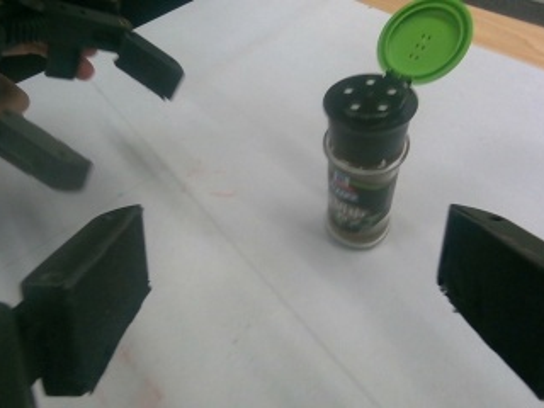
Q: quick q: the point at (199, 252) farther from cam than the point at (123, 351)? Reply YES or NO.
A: YES
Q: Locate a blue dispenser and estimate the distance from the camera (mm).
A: Not in this picture
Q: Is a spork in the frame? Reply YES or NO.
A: NO
